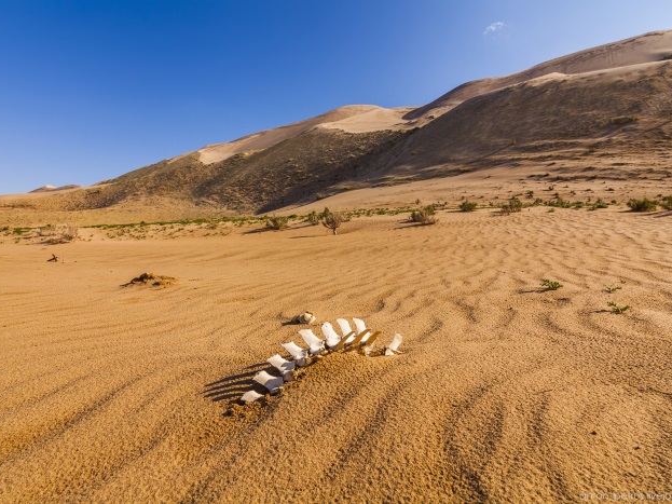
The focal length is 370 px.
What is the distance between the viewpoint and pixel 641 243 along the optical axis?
5346mm

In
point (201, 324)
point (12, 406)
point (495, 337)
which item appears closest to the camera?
point (12, 406)

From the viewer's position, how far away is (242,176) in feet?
150

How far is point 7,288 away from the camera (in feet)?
15.3

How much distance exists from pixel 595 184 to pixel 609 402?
19346 millimetres

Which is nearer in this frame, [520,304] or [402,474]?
[402,474]

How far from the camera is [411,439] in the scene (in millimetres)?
1312

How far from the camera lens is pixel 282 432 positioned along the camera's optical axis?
4.68 feet

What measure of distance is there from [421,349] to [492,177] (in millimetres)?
23233

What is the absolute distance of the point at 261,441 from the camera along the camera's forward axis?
138cm

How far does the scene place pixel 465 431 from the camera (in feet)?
4.36

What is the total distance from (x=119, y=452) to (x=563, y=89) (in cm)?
4055

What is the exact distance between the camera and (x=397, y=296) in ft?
11.8

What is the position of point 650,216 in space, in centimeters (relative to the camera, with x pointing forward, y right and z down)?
(832, 730, -83)

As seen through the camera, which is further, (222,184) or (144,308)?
(222,184)

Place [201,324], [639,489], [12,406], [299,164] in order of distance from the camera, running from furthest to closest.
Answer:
[299,164]
[201,324]
[12,406]
[639,489]

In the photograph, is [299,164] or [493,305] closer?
[493,305]

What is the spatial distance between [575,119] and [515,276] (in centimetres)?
3082

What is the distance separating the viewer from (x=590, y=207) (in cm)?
1056

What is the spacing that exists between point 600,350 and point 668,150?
25.5 metres

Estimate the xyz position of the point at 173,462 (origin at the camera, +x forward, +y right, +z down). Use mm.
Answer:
(1332, -572, 740)

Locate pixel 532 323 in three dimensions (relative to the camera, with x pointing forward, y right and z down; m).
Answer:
(2.53, 1.37, 0.49)

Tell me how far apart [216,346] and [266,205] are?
36.4m
